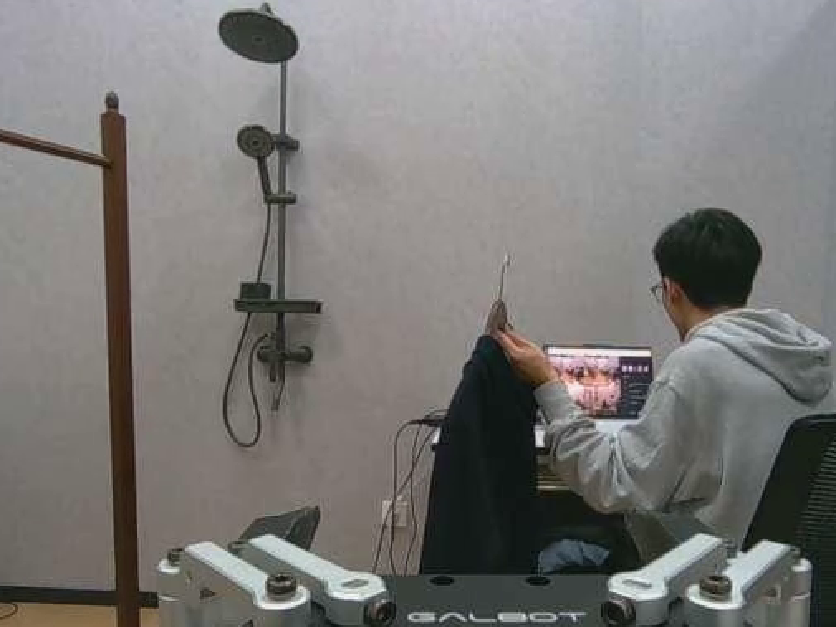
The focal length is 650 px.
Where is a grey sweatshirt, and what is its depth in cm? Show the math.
Pixel: (750, 373)
Opposite edges: (575, 490), (833, 386)
Apparent size = √((833 − 575)² + (490 − 386)²) = 278 px
Physical size ≈ 48.0 cm
Depth = focal length × physical size ÷ apparent size = 650 × 48.0 ÷ 278 = 112.2 cm
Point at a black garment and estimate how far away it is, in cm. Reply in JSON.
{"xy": [489, 424], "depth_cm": 117.8}
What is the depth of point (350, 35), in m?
2.18
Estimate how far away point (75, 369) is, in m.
2.32
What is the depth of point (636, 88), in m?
2.12
